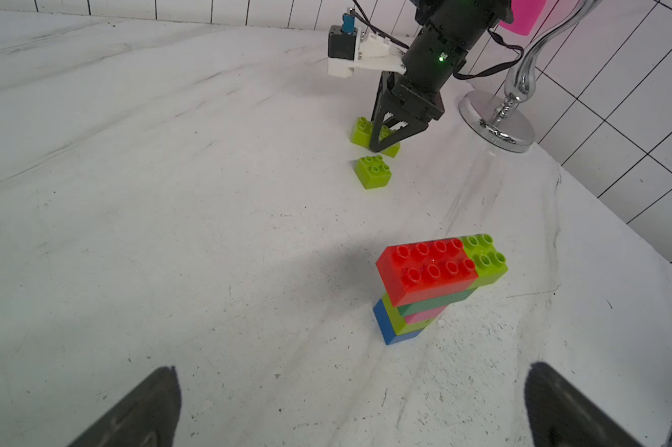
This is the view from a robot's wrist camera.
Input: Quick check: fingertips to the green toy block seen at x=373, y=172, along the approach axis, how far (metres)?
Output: 0.290 m
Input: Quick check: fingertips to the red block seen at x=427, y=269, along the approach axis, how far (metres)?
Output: 0.118 m
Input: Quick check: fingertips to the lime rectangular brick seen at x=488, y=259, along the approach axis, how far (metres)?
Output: 0.142 m
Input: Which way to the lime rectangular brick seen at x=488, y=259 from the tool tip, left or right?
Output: right
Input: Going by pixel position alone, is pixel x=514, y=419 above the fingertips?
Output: no
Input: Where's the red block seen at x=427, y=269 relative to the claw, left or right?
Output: right
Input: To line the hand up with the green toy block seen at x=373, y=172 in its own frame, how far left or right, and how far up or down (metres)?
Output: right 0.033 m; down 0.077 m
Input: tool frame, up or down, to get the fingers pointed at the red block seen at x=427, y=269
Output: down
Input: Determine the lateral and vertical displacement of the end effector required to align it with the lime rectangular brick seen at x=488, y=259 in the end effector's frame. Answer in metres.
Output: right 0.107 m; down 0.075 m
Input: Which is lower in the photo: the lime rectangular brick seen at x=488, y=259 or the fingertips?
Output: the fingertips
